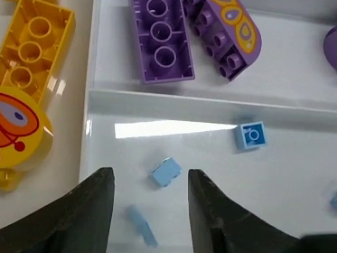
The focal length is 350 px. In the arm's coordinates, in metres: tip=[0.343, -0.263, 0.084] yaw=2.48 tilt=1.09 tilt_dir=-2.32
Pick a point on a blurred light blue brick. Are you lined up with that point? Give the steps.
Blurred light blue brick: pixel (142, 226)
Spot straight below the gripper: (141, 186)
Offset right in the image: about 0.001 m
Offset up in the image: about -0.024 m
Image right, in the arm's axes = (cos(yaw), sin(yaw)) = (cos(2.48), sin(2.48)) = (-0.789, 0.614)
Image up, in the arm's axes = (-sin(yaw), cos(yaw)) = (-0.614, -0.789)
Move = offset right * image right + offset up * image up = 0.001 * (-0.789, 0.614) + (-0.024) * (-0.614, -0.789) = (0.014, 0.020) m
Goal = tip + move = (0.343, -0.263) + (0.014, 0.020) = (0.357, -0.243) m
Distance to move = sqrt(0.014^2 + 0.020^2) = 0.024 m
Lined up (within 0.02 m)? 0.024 >= 0.02, so no
